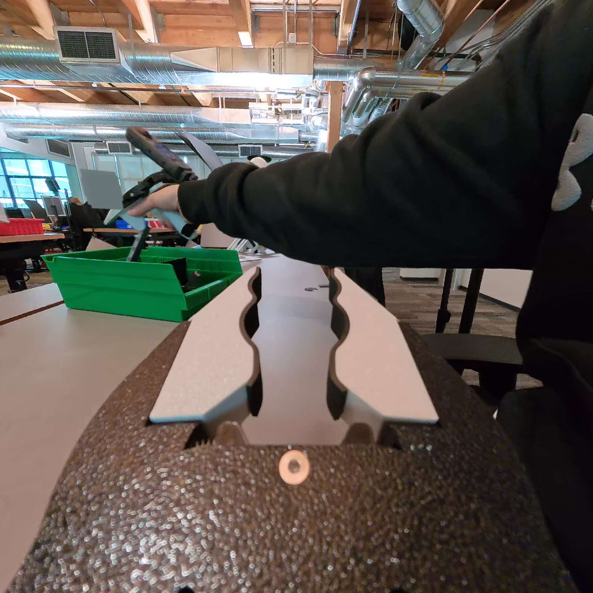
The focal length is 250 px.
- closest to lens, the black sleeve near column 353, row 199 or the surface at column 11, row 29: black sleeve near column 353, row 199
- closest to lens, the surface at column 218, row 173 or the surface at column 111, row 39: surface at column 218, row 173
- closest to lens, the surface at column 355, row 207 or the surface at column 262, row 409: surface at column 262, row 409
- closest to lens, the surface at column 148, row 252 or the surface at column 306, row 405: surface at column 306, row 405
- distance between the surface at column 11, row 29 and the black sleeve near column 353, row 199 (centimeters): 592.6
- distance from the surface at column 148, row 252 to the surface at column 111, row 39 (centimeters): 387.0
